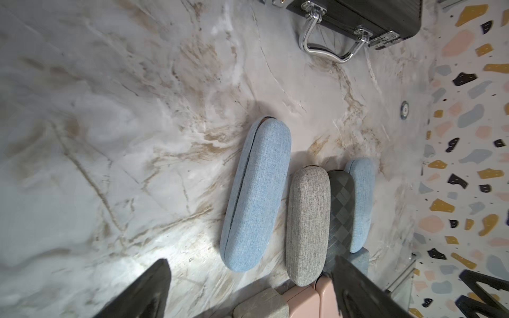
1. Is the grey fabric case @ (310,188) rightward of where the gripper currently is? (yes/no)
yes
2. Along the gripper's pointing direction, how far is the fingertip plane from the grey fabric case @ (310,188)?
126 mm
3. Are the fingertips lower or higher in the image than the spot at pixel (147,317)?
higher
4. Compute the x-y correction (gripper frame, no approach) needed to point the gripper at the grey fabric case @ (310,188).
right 74 mm / down 38 mm
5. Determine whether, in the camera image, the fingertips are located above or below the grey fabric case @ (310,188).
below
